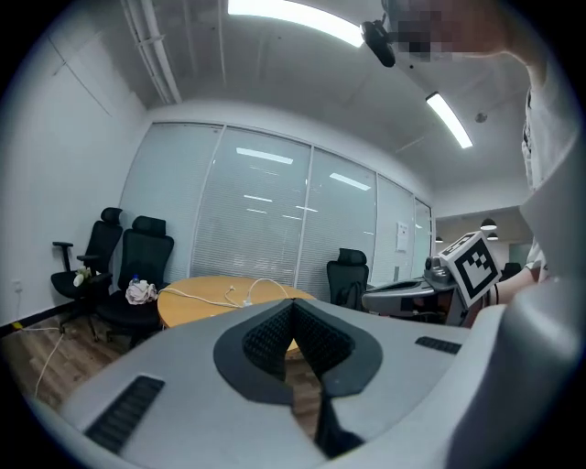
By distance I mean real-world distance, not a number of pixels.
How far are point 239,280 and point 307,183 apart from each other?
1.202 m

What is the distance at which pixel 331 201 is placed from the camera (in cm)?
153.9

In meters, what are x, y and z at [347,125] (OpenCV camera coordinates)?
(0.839, -1.623, 1.697)

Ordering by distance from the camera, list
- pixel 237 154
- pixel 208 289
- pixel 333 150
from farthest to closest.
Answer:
pixel 333 150
pixel 237 154
pixel 208 289

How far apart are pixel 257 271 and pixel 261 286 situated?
0.241 m

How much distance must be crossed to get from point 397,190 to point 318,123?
164.6 cm

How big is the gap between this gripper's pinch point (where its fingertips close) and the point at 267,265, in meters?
1.269

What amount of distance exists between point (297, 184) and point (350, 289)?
118.1cm

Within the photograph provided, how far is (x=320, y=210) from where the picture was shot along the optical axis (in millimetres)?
1491

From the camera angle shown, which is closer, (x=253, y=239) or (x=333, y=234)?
(x=253, y=239)

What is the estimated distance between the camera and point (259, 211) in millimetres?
1332

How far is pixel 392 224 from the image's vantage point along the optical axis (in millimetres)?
1806

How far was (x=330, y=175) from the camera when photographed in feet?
5.113

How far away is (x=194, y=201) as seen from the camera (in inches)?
46.29

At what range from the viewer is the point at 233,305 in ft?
2.033

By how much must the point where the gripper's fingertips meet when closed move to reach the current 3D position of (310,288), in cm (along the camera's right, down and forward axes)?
(19.3, 54.8, 129.9)

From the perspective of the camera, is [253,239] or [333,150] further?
[333,150]

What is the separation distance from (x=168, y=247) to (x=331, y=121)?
2518 millimetres

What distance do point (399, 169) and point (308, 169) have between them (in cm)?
187.0

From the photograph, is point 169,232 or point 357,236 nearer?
point 169,232

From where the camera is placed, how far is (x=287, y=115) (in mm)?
1462

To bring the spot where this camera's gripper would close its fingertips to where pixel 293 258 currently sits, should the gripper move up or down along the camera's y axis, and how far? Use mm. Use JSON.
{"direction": "down", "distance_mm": 220}

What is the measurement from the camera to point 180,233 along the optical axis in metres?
1.130

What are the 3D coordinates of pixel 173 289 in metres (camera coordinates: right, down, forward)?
(-0.672, 0.329, 0.606)

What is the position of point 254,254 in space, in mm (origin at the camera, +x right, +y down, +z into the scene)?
(-367, 215, 1299)

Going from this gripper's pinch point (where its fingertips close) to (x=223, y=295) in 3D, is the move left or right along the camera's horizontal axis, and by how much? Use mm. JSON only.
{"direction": "left", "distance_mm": 415}

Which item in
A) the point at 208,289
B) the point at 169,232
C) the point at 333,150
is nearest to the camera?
the point at 208,289
